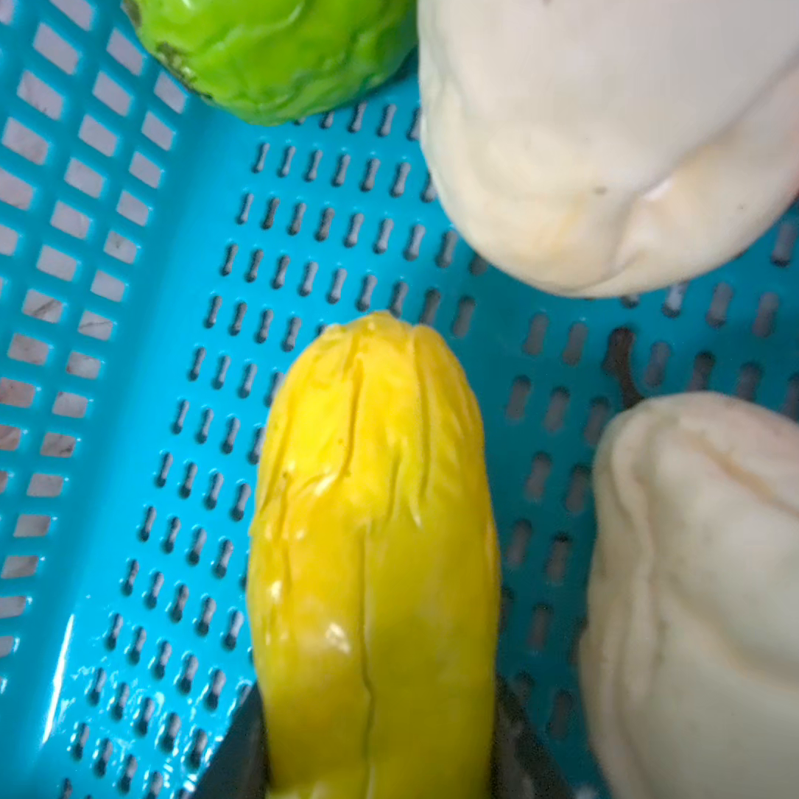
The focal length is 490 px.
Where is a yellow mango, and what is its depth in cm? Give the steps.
Pixel: (372, 552)
Edges: (247, 587), (499, 587)
Span in the image = 499 - 247 = 252 px
Physical span ≈ 3.9 cm
Depth = focal length × physical span / span in the image = 490 × 3.9 / 252 = 7.6 cm
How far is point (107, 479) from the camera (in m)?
0.145
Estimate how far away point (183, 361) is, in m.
0.145
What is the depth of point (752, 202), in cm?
7.3
